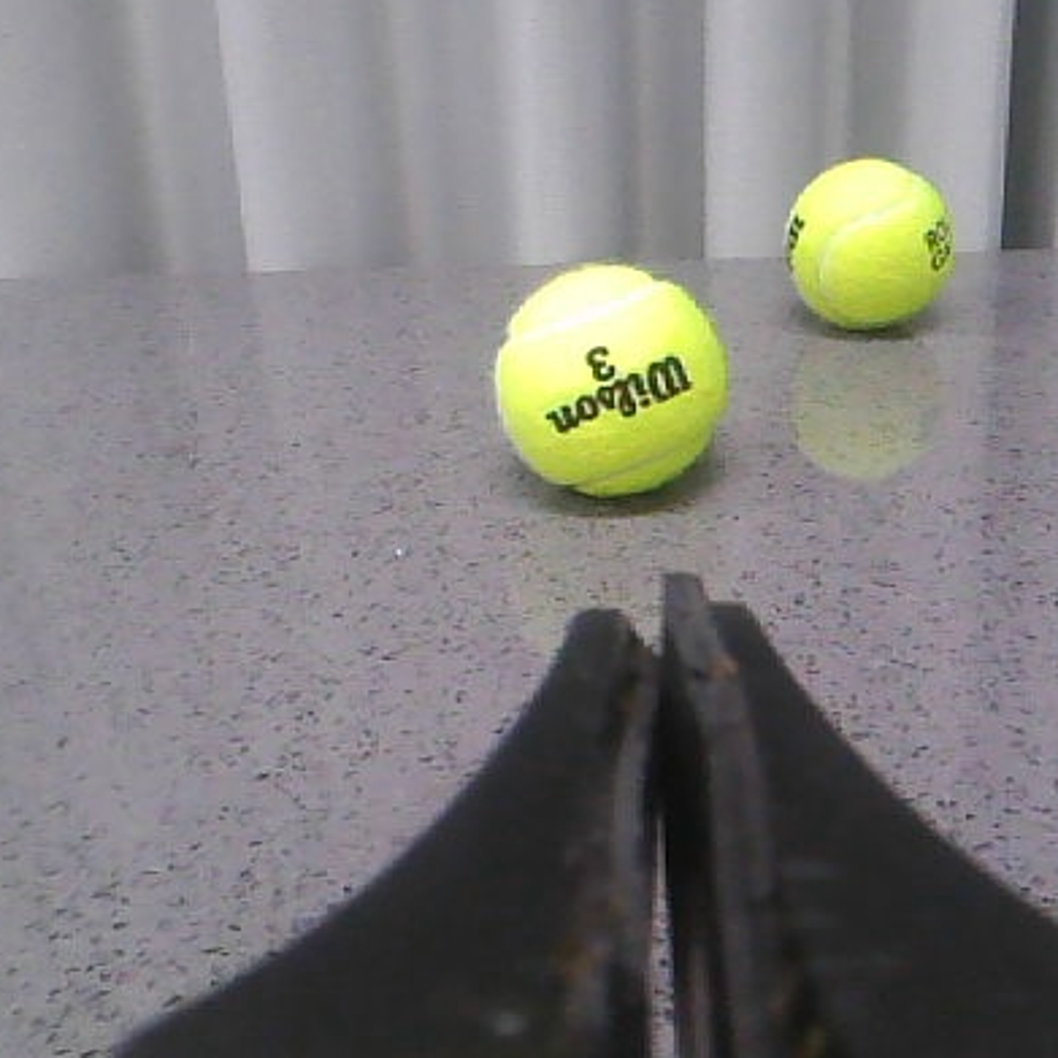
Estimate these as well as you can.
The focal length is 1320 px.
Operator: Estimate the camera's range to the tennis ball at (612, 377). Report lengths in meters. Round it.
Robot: Roughly 0.36m
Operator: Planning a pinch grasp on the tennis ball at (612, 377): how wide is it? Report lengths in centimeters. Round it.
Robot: Roughly 7cm
